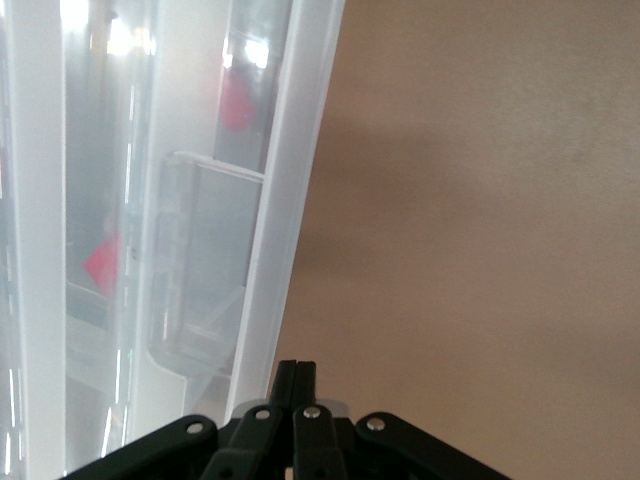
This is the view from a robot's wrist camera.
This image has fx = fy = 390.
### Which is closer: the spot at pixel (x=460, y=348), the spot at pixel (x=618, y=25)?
spot at pixel (x=618, y=25)

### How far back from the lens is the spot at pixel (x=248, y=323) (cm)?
17.7

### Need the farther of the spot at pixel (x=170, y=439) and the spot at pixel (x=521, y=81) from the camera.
spot at pixel (x=521, y=81)

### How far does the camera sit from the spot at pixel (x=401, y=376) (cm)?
32.2

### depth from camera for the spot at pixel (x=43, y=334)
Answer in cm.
20.7

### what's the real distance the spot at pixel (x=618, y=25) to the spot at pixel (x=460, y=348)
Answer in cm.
23.3

